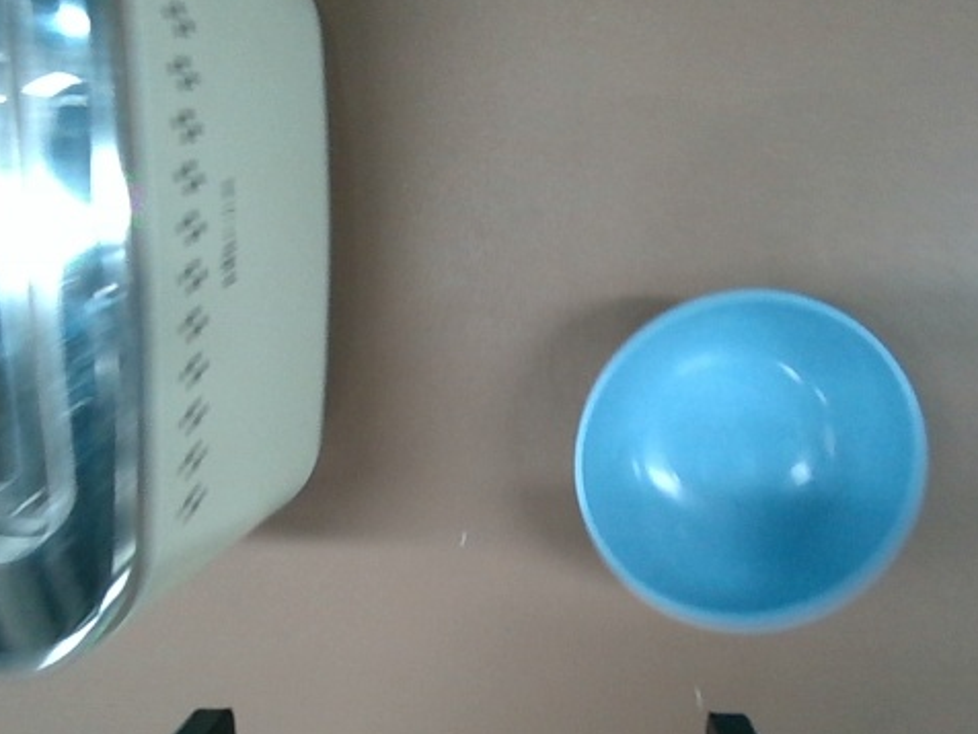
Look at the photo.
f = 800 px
Exceeds 6 cm in width: the blue bowl? (yes/no)
Answer: yes
Now determine: the blue bowl or the toaster, which is farther from the camera? Tell me briefly.
Answer: The blue bowl.
